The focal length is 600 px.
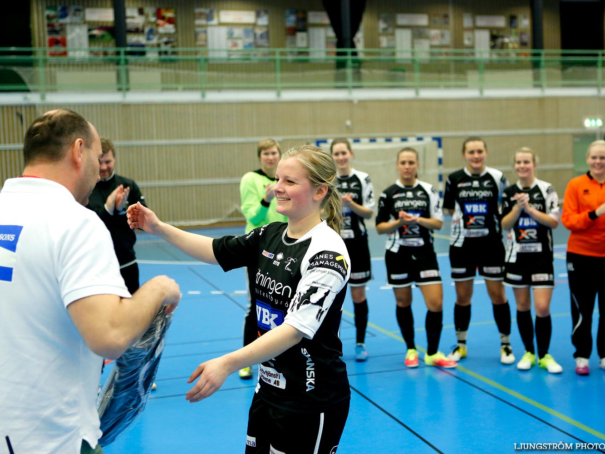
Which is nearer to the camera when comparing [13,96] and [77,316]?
[77,316]

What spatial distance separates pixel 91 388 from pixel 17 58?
642 inches

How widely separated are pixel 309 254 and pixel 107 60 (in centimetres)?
1598

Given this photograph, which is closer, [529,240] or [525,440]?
[525,440]

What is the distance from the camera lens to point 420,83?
19352 mm

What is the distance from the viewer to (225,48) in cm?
2073

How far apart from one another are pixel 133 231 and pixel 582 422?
355 centimetres

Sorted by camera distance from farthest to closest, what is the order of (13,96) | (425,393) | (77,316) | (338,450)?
(13,96) → (425,393) → (338,450) → (77,316)

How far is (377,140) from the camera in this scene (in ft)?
62.6

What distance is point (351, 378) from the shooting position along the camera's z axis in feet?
17.1

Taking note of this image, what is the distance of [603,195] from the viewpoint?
5.11 m

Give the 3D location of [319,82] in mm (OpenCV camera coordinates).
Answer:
(538, -4499, 18605)

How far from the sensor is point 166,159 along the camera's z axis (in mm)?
17652

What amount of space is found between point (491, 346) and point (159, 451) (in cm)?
357

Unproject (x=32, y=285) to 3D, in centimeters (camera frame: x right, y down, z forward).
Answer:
(-75, 16, 166)

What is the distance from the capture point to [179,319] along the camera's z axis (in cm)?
748

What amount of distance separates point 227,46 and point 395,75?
640cm

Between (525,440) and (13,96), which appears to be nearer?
(525,440)

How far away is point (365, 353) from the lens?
19.0 feet

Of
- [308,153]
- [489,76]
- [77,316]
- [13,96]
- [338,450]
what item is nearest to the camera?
[77,316]

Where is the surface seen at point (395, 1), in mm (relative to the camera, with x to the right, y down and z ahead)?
(3593, -8716, 23042)

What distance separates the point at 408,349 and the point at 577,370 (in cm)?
146

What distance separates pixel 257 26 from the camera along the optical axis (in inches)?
861
